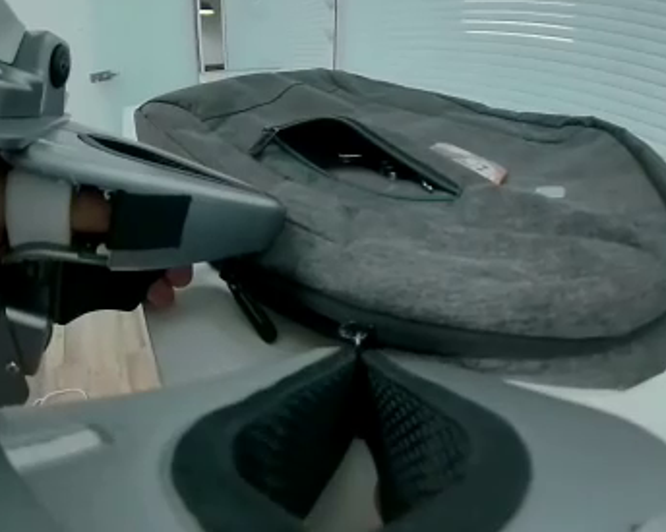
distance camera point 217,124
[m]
Approximately 0.220 meters.
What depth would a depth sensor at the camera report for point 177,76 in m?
Approximately 2.090 meters.
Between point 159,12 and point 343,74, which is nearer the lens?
Point 343,74.
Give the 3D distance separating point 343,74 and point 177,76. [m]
Approximately 2.614 meters.
